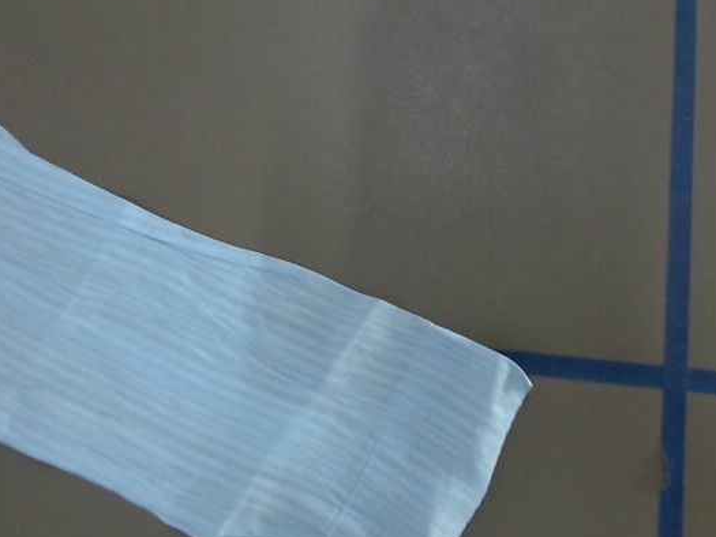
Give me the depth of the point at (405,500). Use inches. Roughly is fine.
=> 10in.
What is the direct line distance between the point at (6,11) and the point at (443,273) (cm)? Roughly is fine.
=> 25cm.
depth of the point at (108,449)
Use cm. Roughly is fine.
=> 28cm.
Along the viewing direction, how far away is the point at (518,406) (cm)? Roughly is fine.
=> 26cm.
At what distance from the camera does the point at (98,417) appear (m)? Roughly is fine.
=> 0.28m.
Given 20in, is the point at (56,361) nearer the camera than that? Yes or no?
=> Yes.
